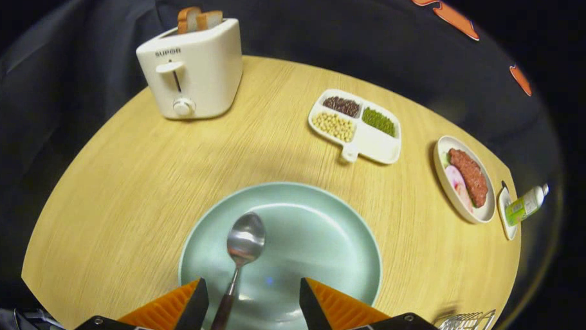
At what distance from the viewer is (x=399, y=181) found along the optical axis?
1.023 feet

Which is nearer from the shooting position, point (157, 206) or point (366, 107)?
point (157, 206)

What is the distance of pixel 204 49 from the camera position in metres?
0.21

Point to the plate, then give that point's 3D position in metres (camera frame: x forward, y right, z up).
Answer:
[338, 247], at (0.220, 0.056, -0.105)

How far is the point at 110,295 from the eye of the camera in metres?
0.13

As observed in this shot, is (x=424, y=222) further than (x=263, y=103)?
No

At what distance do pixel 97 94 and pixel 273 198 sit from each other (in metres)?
0.86

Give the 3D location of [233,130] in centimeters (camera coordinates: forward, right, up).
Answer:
(32.8, -9.3, 6.5)

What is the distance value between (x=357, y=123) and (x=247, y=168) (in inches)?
8.38

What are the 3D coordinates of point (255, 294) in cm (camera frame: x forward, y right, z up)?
(17.7, -3.4, -15.2)

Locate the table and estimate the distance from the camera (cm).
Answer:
(121, 202), 21.6 cm

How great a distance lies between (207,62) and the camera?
0.23 meters

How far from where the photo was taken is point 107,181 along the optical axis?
0.23 m

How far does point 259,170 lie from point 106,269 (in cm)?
26.5

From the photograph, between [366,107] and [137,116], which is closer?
[137,116]

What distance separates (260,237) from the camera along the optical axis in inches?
8.32

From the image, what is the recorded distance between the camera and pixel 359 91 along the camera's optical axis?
0.48m

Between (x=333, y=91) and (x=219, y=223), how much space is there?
1.229 ft

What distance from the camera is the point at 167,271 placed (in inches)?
6.91

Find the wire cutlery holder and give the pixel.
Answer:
(469,326)
